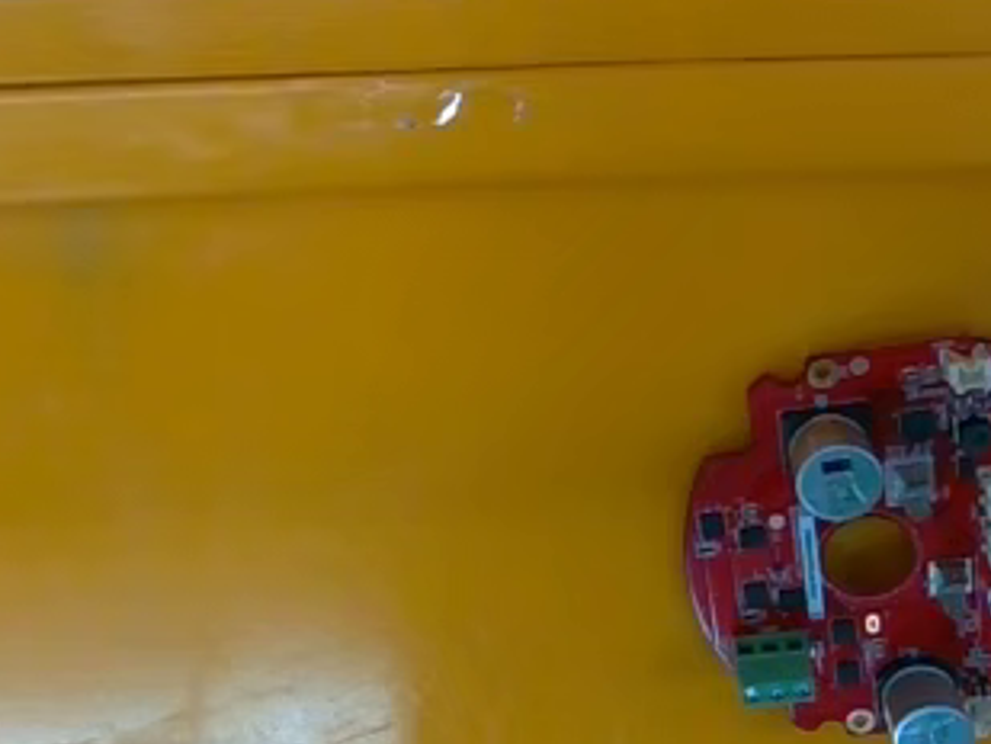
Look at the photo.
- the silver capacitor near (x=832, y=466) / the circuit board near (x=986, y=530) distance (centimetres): 4.0
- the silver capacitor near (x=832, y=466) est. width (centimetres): 1.6
